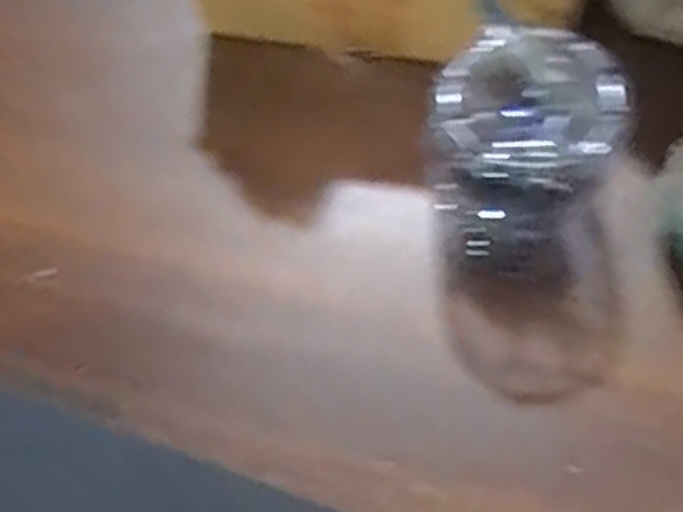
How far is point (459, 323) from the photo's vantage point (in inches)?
18.51

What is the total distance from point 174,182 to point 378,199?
139 mm

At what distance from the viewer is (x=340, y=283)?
48.9 cm

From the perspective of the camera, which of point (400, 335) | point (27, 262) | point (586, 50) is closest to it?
point (586, 50)

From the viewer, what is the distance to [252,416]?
46.1 cm

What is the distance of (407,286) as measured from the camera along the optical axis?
479 mm

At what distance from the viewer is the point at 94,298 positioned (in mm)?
516

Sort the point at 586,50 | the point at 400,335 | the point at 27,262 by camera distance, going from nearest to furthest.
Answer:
the point at 586,50, the point at 400,335, the point at 27,262

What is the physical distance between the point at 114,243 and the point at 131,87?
116 mm

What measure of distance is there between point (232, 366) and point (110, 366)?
0.069 metres

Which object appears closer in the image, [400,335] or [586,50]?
[586,50]

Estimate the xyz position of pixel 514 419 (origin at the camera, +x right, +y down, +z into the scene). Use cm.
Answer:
(9.5, 9.0, 44.6)

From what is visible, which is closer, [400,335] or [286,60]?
[400,335]

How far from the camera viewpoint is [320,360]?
0.470 m

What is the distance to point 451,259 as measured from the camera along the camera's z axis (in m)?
0.480

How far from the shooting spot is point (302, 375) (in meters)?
0.469

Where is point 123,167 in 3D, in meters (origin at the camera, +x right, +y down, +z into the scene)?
(-0.142, -0.058, 0.560)

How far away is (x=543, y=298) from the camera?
1.536 ft

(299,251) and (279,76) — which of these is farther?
(279,76)

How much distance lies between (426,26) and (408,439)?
249mm

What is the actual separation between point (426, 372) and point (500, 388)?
42 mm

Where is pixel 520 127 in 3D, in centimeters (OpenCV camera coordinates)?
(9.0, -6.4, 41.3)

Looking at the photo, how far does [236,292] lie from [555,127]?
21.1 centimetres
